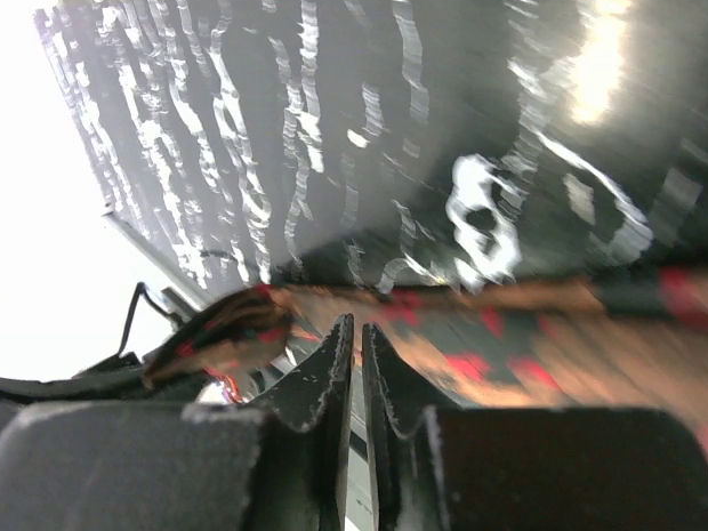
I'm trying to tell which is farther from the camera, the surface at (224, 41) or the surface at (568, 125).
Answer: The surface at (224, 41).
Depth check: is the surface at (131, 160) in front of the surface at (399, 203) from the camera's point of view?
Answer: No.
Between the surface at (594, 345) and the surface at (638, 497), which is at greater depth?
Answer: The surface at (594, 345).
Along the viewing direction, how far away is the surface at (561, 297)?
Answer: 141 mm.
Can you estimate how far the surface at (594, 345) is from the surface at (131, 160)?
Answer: 418 mm.
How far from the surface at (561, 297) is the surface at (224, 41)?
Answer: 196 mm.
